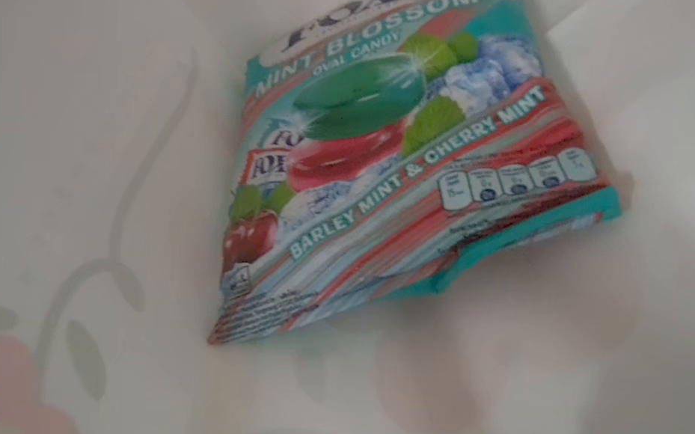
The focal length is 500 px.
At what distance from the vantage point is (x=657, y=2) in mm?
166

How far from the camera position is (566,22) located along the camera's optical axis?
7.22 inches

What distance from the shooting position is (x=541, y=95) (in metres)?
0.15

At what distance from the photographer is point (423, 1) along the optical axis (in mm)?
189

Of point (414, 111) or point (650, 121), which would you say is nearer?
point (650, 121)

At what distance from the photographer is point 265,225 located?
186 millimetres

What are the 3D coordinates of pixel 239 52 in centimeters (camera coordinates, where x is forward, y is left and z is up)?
(23.4, 5.0, 7.1)

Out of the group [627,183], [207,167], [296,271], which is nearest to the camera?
[627,183]

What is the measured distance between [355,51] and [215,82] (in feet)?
0.23

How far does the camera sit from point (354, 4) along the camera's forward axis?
0.21 metres

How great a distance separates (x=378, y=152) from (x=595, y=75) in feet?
0.26

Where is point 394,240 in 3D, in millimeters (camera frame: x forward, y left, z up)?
(160, -15, -7)

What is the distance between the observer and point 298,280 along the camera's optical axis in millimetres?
174

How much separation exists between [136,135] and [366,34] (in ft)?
0.31

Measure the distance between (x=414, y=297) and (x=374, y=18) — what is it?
0.10 meters

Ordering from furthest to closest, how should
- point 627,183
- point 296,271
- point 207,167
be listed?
point 207,167, point 296,271, point 627,183

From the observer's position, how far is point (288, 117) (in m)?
0.20

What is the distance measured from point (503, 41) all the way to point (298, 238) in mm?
94

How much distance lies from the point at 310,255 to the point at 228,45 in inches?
4.35

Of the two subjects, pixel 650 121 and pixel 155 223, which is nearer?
pixel 650 121

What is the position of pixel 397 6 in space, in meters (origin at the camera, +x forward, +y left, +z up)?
(0.195, -0.019, 0.076)

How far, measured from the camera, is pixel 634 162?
151 mm
